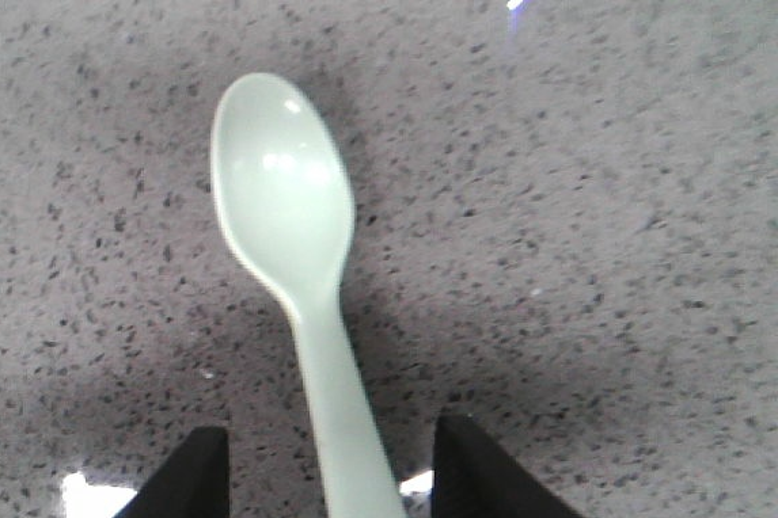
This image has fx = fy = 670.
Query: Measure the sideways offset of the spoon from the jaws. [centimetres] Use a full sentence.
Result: The TCP must translate sideways to align with the spoon, by 1.2 cm left.
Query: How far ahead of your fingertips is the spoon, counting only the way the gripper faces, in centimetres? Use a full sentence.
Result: Looking down the gripper's axis, the fingertips are behind the spoon by 5.9 cm.
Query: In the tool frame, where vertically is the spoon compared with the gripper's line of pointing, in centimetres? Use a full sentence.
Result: Viewed through the wrist-mounted camera, the spoon is displaced vertically from the gripper's boresight by 4.0 cm up.
